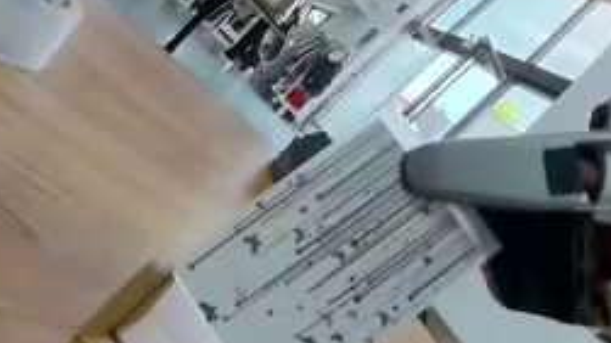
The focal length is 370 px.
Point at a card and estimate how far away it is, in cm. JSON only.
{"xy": [332, 244], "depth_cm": 16.9}
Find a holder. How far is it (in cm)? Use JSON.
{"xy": [139, 332], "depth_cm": 15.2}
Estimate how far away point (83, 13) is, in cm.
45.4
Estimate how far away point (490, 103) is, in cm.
406.5
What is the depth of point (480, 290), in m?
2.65
